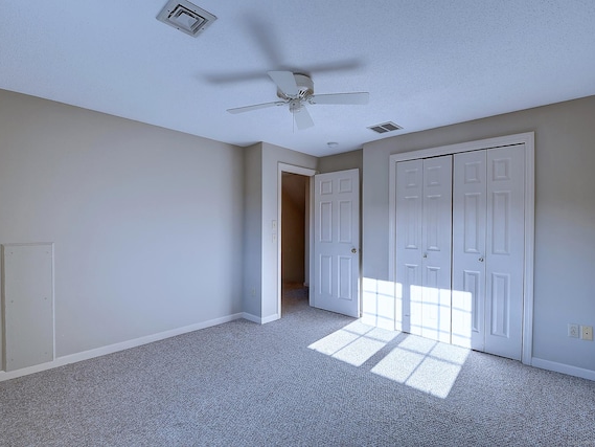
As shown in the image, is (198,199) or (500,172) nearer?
(500,172)

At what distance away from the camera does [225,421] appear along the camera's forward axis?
202 centimetres

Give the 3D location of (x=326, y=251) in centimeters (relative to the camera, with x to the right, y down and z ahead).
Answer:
(44, 43, 466)

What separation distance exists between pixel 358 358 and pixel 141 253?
254cm

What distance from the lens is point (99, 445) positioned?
1.78 meters

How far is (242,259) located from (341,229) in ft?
4.96

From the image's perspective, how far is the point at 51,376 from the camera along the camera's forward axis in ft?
8.39

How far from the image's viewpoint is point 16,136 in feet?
8.31

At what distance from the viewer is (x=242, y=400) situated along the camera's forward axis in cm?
226

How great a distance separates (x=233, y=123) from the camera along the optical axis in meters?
3.29

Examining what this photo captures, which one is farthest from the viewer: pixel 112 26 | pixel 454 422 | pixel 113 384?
pixel 113 384

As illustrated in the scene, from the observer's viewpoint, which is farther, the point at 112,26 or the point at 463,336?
the point at 463,336

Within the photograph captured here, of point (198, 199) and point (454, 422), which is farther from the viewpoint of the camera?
point (198, 199)

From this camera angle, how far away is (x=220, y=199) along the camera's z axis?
406cm

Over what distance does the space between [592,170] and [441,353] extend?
2.11 m

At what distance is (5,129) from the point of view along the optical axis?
2482 mm

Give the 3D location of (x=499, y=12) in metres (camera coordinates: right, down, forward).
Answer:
(1.06, -1.11, 1.63)

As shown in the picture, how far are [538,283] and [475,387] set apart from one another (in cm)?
116

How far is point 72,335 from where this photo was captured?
2.81 metres

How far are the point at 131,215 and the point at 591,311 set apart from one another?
4381 millimetres

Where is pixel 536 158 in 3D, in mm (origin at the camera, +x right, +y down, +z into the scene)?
(2222, -603, 2877)

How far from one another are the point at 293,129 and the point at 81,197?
2.29 metres

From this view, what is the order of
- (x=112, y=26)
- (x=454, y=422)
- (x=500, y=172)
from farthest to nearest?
(x=500, y=172)
(x=454, y=422)
(x=112, y=26)
